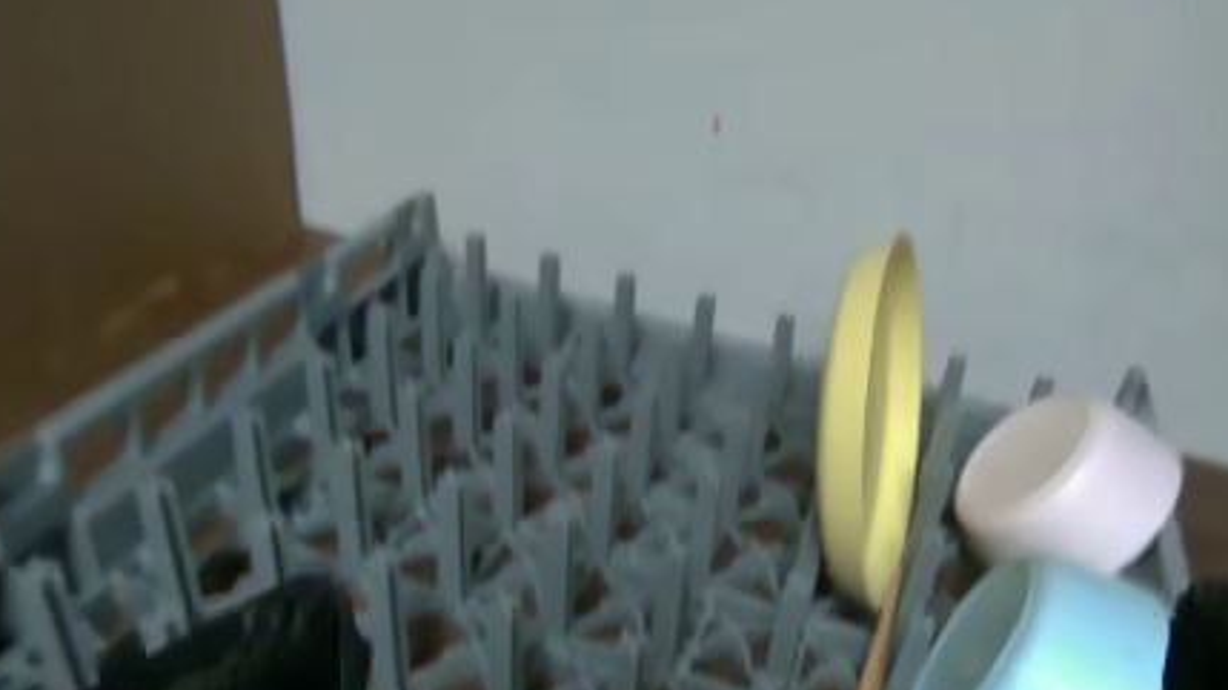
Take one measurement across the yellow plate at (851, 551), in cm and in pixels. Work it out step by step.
Actual size ≈ 16.1 cm
Edges: (854, 595), (886, 244)
Size in pixels = sqrt((886 - 854)^2 + (595 - 244)^2) = 352 px
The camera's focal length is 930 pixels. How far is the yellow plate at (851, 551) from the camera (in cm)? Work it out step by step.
Depth = focal length * actual size / size in pixels = 930 * 16.1 / 352 = 42.5 cm
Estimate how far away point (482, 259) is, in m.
0.64
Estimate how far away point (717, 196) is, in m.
0.67
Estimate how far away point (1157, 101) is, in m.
0.57
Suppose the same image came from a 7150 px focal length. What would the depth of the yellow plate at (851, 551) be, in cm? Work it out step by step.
Depth = focal length * actual size / size in pixels = 7150 * 16.1 / 352 = 327.0 cm
